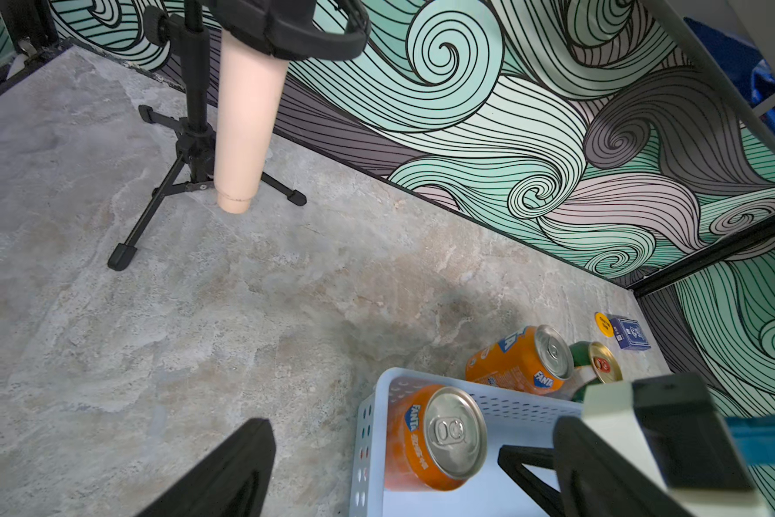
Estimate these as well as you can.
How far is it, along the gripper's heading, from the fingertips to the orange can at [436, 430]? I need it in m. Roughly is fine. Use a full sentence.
Depth-wise, along the approach, the orange can at [436, 430] lies in front of the fingers by 0.07 m.
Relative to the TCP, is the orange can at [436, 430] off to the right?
yes
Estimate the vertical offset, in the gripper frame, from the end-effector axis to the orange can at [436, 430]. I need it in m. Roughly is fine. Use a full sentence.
For the arm to point straight at the orange can at [436, 430], its up/down shift in the end effector's frame is 0.09 m down.
